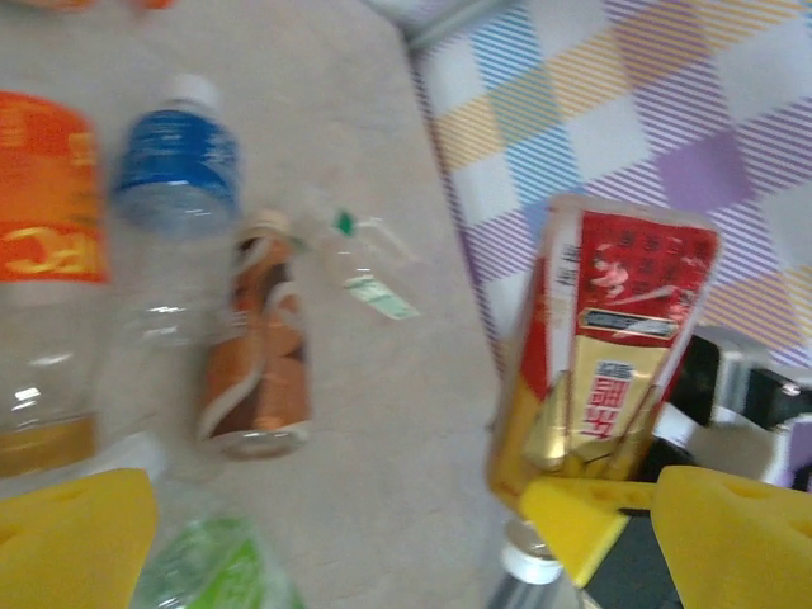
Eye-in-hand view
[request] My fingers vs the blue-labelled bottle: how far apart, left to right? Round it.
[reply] 12 centimetres left
